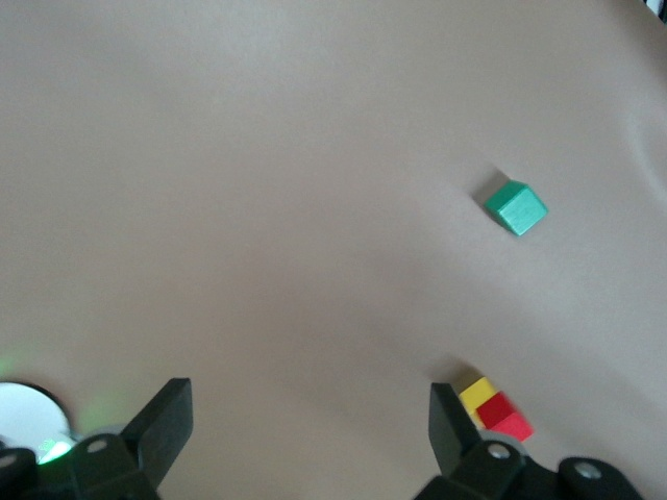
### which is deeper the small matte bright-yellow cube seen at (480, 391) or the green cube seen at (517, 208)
The small matte bright-yellow cube

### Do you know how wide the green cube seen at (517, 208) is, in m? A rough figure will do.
0.05 meters

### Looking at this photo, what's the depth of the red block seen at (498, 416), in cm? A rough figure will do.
56 centimeters

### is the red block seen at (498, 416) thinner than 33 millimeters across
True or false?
False

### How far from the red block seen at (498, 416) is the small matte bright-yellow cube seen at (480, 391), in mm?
63 millimeters

